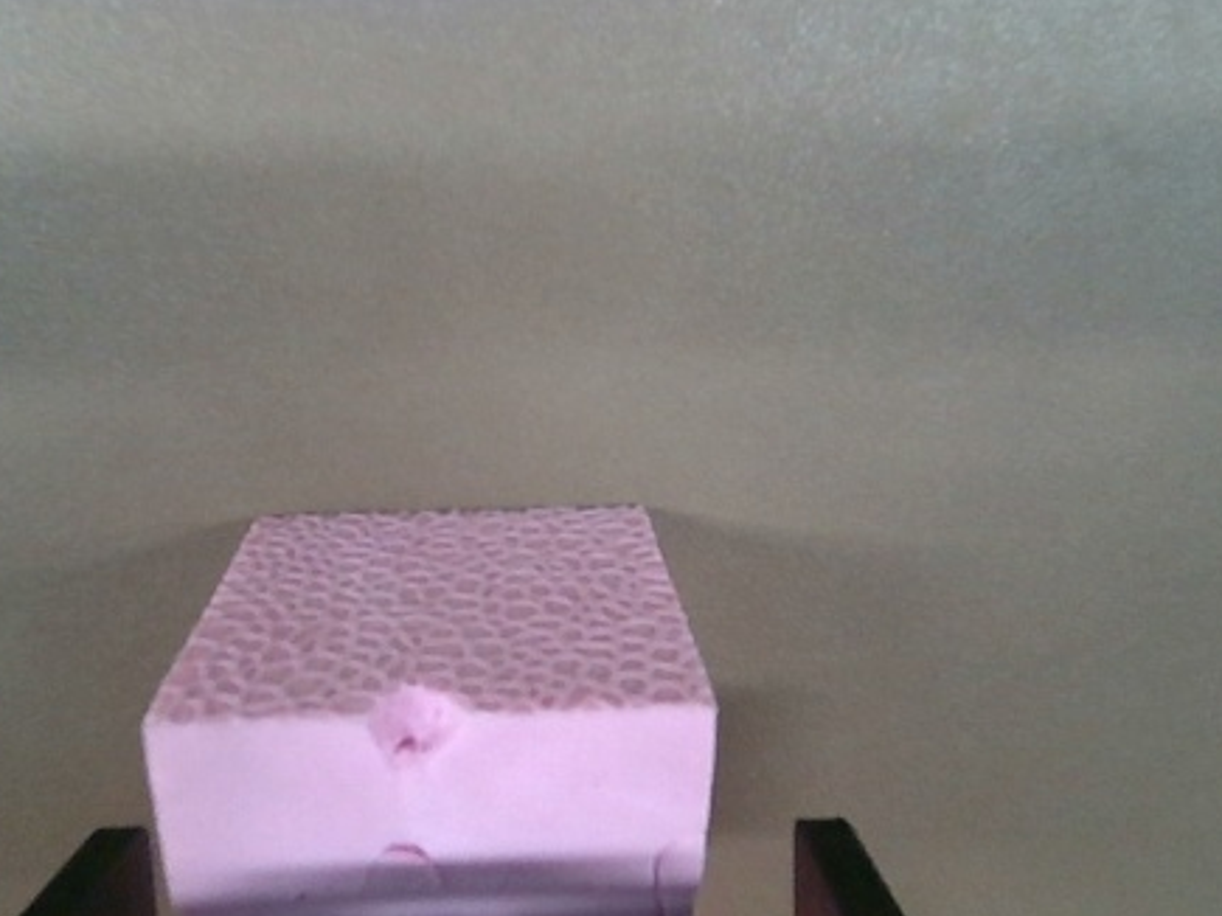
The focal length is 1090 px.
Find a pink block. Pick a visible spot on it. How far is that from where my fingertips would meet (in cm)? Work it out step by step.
Where the fingertips would meet: at (477, 836), depth ≈ 16.4 cm
Pink block: at (434, 729), depth ≈ 11.4 cm
Ahead = object depth − fingertip depth = 11.4 − 16.4 = -5.0 cm
Right of the fingertips ≈ -0.1 cm
Down from the fingertips ≈ -2.9 cm
Straight-line distance = √(ahead² + right² + down²) = √((-5.0)² + (-0.1)² + (-2.9)²) = 5.8 cm
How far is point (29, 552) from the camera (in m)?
0.170
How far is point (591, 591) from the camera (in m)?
0.143
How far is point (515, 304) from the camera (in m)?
0.161
